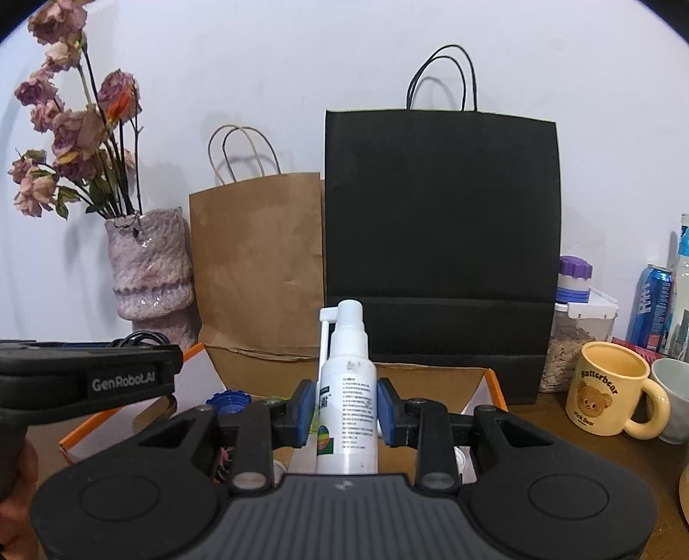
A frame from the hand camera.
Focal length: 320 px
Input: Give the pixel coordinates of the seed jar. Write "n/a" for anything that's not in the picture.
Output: (577, 340)
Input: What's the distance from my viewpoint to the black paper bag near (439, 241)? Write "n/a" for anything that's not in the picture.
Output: Approximately 30.5 cm.
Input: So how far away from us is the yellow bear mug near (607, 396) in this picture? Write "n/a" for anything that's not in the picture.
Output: Depth: 24.0 cm.
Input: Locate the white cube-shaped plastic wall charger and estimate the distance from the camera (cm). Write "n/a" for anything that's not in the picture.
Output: n/a
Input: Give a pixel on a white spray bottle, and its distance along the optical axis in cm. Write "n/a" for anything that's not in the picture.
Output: (349, 383), 13.4 cm
